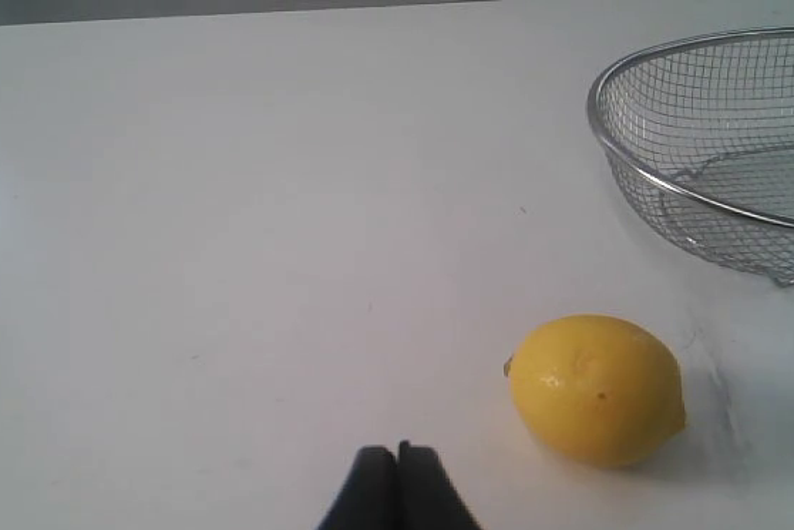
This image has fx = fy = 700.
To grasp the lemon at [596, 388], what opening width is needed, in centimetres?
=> 5.8 cm.
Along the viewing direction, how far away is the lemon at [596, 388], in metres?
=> 0.236 m.
